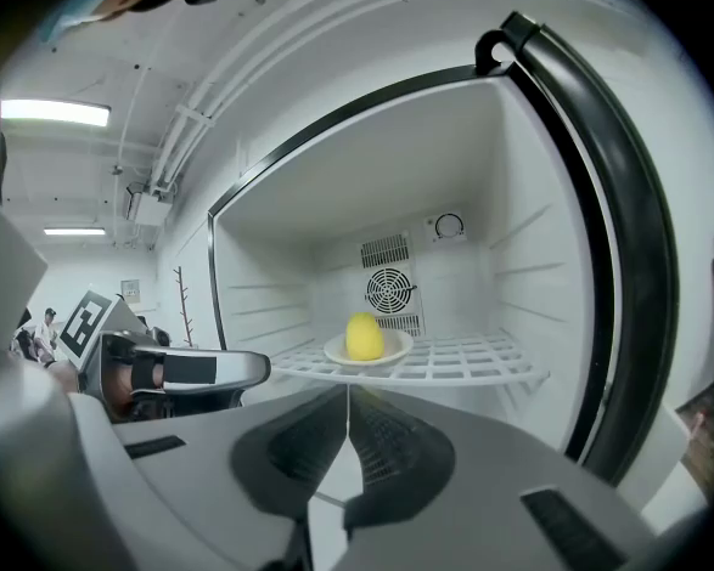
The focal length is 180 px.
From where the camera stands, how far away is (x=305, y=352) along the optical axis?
0.30m

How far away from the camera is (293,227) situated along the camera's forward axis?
0.31 meters

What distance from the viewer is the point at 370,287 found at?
342mm

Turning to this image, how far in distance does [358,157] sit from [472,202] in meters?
0.20

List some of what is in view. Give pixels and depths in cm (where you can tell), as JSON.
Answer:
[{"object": "white grid shelf", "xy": [483, 361], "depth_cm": 16.0}, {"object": "shallow white plate", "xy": [395, 356]}, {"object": "open white fridge", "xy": [538, 249]}]

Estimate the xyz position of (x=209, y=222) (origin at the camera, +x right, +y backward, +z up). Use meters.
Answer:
(-0.226, -0.231, 0.100)

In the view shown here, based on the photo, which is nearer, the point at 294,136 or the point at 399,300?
the point at 294,136

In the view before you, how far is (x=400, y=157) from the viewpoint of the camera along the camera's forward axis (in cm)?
17.3

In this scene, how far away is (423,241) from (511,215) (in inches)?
6.24

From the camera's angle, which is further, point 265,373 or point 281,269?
point 281,269

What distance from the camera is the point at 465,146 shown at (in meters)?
0.15

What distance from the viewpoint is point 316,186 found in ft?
0.68

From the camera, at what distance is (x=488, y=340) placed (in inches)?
8.43

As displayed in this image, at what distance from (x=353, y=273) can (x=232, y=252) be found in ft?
0.71

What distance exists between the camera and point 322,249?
0.39 metres

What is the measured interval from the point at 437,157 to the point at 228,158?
208.0 cm

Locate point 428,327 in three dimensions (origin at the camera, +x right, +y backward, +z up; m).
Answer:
(0.125, -0.305, -0.072)
